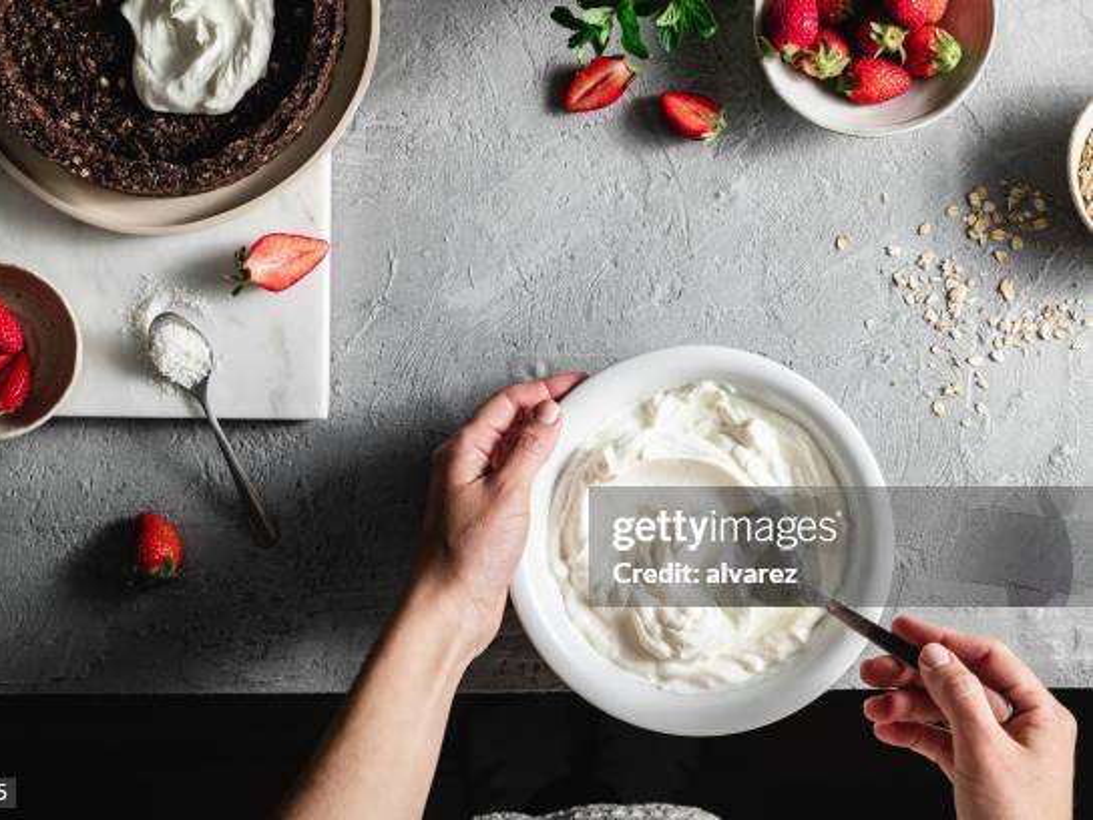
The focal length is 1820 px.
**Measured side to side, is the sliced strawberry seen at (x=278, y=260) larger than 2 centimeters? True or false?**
True

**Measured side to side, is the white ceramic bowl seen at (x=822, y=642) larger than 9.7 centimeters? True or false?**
True

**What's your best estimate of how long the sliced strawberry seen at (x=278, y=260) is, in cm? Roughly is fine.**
6 centimeters

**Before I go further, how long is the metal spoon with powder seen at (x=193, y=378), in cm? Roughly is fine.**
15 centimeters

